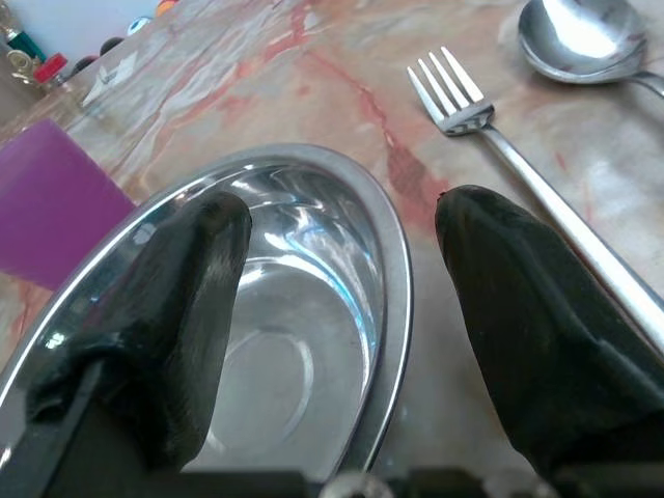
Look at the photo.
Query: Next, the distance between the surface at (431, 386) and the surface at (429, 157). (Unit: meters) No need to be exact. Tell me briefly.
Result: Roughly 0.10m.
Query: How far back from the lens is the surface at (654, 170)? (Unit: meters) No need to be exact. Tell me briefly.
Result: Roughly 0.12m from the viewpoint.
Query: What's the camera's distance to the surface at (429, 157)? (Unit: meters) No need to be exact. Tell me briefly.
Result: Approximately 0.17m.
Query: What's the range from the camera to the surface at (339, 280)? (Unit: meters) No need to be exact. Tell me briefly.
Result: It's 0.14m away.
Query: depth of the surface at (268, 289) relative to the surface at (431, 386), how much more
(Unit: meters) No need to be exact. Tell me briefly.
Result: 0.05m behind.
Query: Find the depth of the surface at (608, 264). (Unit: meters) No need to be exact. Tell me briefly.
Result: It's 0.10m away.
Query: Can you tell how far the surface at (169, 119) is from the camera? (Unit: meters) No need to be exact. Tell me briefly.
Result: Roughly 0.37m from the viewpoint.
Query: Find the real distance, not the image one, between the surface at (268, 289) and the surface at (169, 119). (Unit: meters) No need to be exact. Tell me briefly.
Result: Just about 0.28m.
